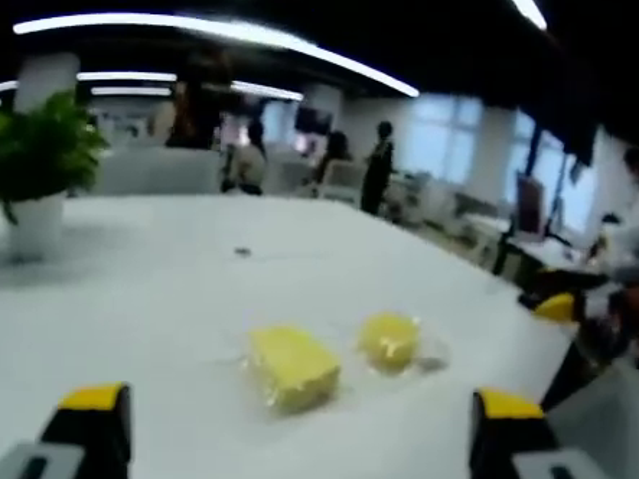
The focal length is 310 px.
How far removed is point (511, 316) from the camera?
56.3cm

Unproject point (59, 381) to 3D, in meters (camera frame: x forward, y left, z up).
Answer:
(0.200, 0.268, -0.147)

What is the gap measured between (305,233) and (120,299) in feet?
1.809

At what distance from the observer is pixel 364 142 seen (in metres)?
5.914

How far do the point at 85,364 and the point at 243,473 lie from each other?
0.693 feet

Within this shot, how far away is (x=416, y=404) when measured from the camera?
30.1 centimetres

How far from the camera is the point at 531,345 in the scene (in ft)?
1.488

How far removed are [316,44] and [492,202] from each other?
11.649ft

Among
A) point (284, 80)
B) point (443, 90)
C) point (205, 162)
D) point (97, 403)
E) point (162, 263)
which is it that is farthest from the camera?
point (284, 80)

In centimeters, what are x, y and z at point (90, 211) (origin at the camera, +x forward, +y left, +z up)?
(69.9, 66.9, 9.0)

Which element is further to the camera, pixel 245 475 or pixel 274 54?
pixel 274 54

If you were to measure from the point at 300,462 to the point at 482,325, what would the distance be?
444 millimetres

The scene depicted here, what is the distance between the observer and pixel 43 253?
0.405 m

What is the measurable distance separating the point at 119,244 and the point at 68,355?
356 millimetres

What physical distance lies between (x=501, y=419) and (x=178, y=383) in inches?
11.66

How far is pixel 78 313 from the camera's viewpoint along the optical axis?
1.013ft

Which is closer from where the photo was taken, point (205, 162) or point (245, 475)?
point (245, 475)

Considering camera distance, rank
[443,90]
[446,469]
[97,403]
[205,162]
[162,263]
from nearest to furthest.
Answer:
1. [97,403]
2. [446,469]
3. [162,263]
4. [205,162]
5. [443,90]

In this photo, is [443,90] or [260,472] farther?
[443,90]

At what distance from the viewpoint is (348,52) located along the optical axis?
4.118 metres

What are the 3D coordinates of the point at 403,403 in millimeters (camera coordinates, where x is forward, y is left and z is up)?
(301, -98, -185)

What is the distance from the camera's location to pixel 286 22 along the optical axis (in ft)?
10.553

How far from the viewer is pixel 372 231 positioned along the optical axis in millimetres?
1018
